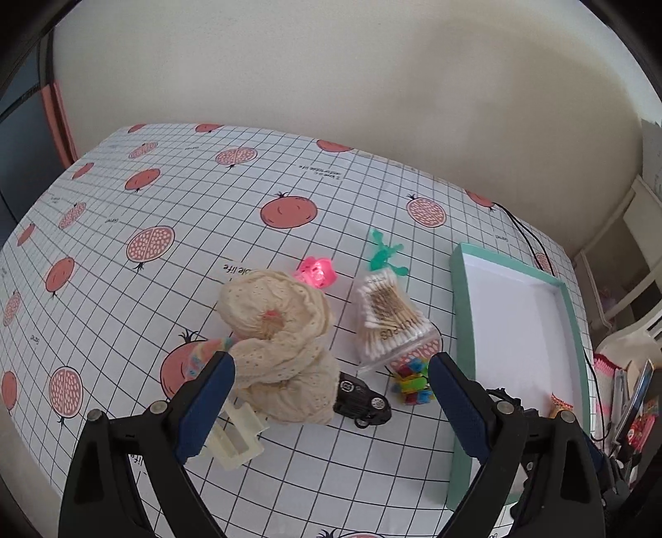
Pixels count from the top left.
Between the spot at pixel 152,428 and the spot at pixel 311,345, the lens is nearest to the spot at pixel 152,428.
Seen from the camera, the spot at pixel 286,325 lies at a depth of 16 cm.
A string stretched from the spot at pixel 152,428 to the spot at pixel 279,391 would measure 11 cm.
